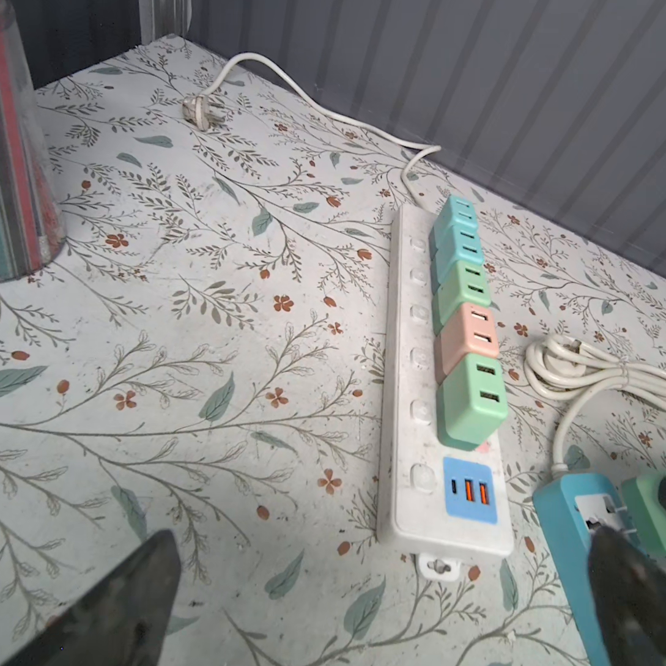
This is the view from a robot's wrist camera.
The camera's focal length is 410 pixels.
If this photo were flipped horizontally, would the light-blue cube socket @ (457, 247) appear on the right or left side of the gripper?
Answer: Left
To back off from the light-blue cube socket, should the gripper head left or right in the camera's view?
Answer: Left
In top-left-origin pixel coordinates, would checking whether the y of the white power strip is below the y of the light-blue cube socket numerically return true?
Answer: No
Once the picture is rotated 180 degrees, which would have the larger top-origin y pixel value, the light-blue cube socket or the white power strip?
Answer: The light-blue cube socket
